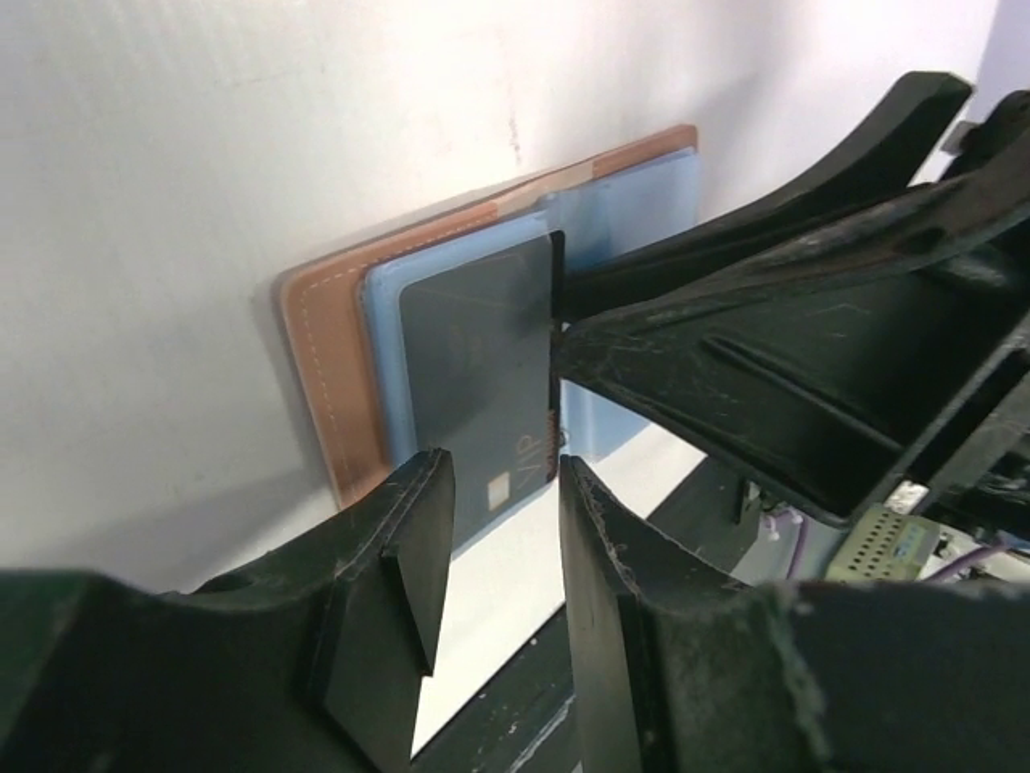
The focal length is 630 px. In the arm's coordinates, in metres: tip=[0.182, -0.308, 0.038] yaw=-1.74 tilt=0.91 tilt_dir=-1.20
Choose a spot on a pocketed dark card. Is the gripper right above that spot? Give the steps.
Pocketed dark card: pixel (477, 322)
Going straight down, the gripper lands at: (440, 428)
Offset right in the picture ≈ 0.013 m
Offset up in the picture ≈ 0.026 m
Picture right, in the arm's axes = (cos(yaw), sin(yaw)) = (cos(-1.74), sin(-1.74)) = (-0.168, -0.986)
Picture up, in the arm's axes = (-sin(yaw), cos(yaw)) = (0.986, -0.168)
Move = offset right × picture right + offset up × picture up = 0.013 × (-0.168, -0.986) + 0.026 × (0.986, -0.168) = (0.023, -0.017) m
New position = tip + move = (0.182, -0.308) + (0.023, -0.017) = (0.205, -0.325) m
Distance to move = √(0.023² + (-0.017)²) = 0.029 m
Lined up (within 0.02 m)? 0.029 ≥ 0.02, so no
